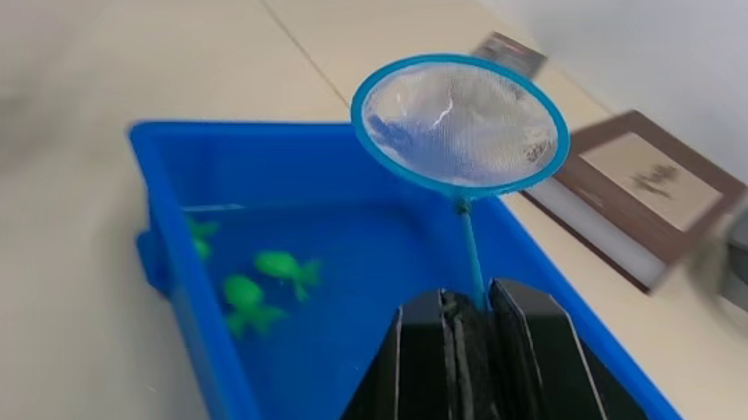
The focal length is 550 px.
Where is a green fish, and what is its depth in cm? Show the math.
Position in the image: (242, 291)
Edge pixels: (224, 287), (267, 330)
Span in the image = sqrt((267 - 224)^2 + (330 - 287)^2) = 61 px
Physical span ≈ 3.3 cm
Distance = focal length * physical span / span in the image = 550 * 3.3 / 61 = 29.8 cm
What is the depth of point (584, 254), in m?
0.479
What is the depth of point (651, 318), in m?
0.447
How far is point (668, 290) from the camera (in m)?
0.480
